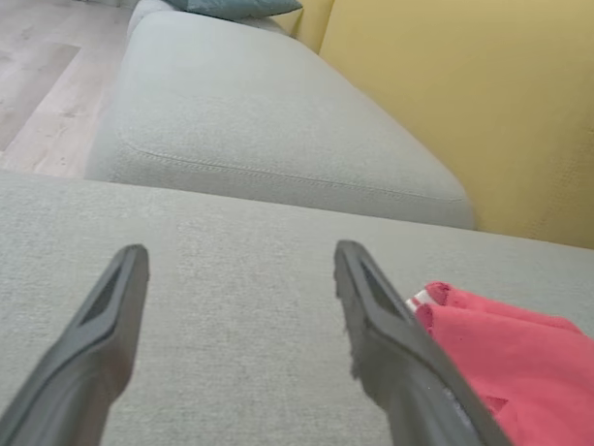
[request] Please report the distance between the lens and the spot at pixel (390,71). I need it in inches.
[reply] 44.4in
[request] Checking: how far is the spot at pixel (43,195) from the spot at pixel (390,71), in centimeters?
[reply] 93.6cm
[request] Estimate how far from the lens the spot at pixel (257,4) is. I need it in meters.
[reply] 1.620m
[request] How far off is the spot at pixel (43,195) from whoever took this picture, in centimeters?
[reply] 36.1cm
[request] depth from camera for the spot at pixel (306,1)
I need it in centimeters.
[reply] 175.9cm
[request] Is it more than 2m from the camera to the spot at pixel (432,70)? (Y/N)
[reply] N
